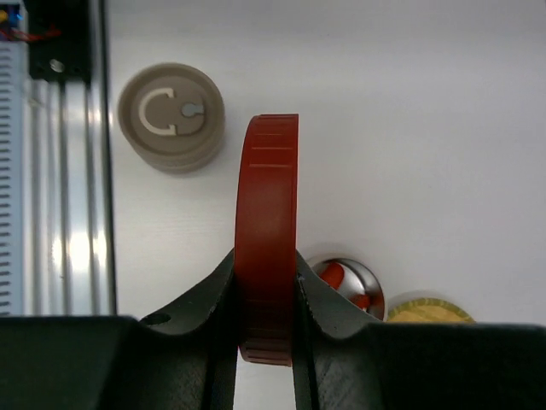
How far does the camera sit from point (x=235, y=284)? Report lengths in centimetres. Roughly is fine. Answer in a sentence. The image puts point (x=235, y=284) at a depth of 11 cm.
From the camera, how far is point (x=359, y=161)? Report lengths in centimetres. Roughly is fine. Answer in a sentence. The camera sees point (x=359, y=161) at a depth of 46 cm.
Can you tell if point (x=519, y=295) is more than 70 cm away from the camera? No
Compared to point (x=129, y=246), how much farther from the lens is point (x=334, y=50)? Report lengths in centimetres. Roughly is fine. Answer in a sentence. Behind point (x=129, y=246), at a greater camera distance, sits point (x=334, y=50), by 9 cm.
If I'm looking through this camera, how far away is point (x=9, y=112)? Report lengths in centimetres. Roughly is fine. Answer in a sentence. From where the picture was taken, point (x=9, y=112) is about 40 cm away.
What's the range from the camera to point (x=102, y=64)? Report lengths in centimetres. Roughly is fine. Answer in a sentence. In camera coordinates, point (x=102, y=64) has a depth of 43 cm.
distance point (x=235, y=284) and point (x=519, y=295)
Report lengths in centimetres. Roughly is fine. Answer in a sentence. Going straight from point (x=235, y=284) to point (x=519, y=295) covers 51 cm.
